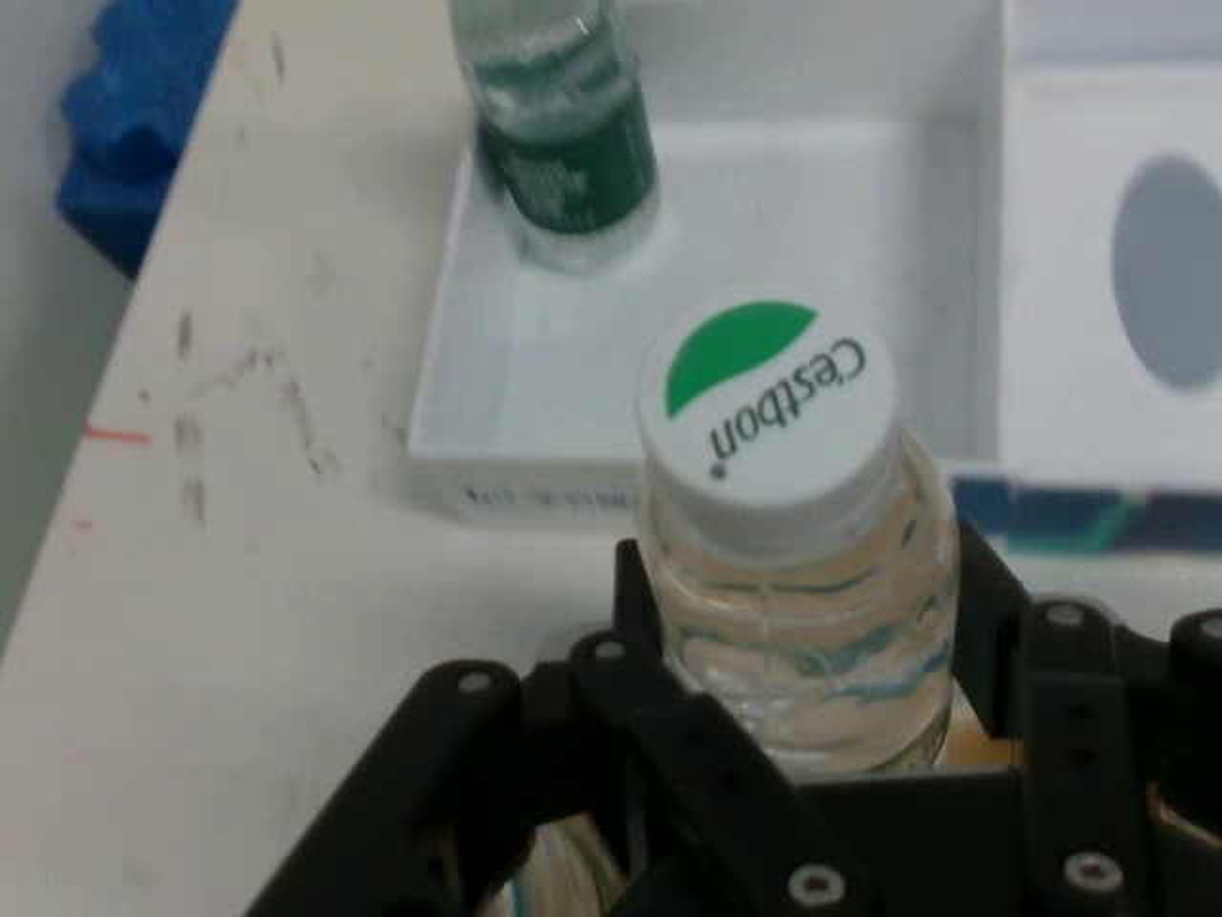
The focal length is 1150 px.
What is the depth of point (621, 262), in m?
0.488
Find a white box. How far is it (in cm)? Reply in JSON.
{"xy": [881, 157], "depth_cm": 49.2}
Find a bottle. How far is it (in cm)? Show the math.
Position in the image: (548, 65)
Endpoints: (483, 145), (642, 101)
Size in pixels = √((642 − 483)² + (145 − 101)²) = 165 px
True size ≈ 6.0 cm
Depth = focal length × true size / size in pixels = 1150 × 6.0 / 165 = 41.8 cm
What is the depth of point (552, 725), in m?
0.138
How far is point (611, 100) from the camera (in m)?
0.404
